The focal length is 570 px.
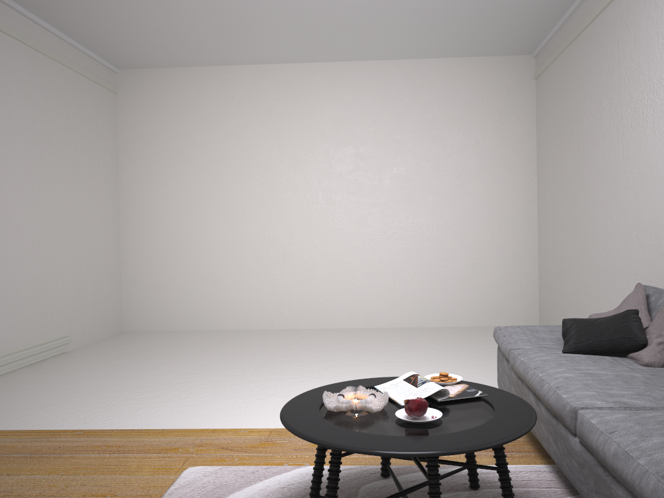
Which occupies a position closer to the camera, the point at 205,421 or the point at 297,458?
the point at 297,458

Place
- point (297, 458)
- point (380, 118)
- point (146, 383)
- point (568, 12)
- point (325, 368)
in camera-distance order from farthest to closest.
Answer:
point (380, 118) → point (568, 12) → point (325, 368) → point (146, 383) → point (297, 458)

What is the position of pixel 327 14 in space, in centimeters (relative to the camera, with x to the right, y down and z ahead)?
(-26, -223, 544)

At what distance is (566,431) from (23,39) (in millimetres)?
5459

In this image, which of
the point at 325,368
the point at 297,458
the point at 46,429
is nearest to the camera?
the point at 297,458

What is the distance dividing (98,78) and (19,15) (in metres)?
1.40

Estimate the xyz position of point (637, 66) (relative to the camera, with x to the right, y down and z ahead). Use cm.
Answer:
(203, -132, 413)

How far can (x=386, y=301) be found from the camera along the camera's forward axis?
6938 millimetres

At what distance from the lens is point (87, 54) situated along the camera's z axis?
6.30 meters

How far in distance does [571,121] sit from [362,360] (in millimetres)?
3047

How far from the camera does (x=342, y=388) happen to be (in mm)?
2447

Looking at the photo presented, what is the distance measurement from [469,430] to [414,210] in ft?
16.9

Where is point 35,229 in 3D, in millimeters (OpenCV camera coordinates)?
(-2966, -184, 5342)

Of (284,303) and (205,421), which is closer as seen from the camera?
(205,421)

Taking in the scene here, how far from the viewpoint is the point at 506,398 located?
7.34 ft

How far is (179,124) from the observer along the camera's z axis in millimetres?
7003

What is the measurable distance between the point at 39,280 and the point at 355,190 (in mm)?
3485

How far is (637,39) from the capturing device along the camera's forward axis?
13.5ft

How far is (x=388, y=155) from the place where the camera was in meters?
6.90

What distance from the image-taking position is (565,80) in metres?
5.73

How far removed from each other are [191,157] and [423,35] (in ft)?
10.1

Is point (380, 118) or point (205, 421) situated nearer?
point (205, 421)

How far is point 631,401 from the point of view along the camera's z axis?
2218mm
